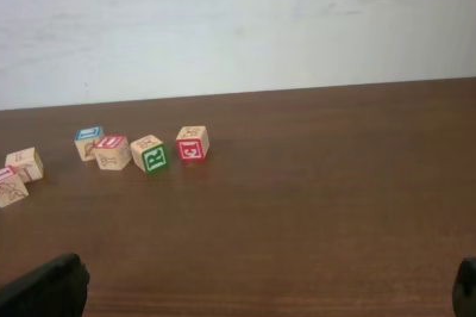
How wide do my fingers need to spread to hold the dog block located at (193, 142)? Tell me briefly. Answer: It measures about 3.6 cm.
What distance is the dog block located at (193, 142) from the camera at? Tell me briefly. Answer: 45.6 cm, roughly.
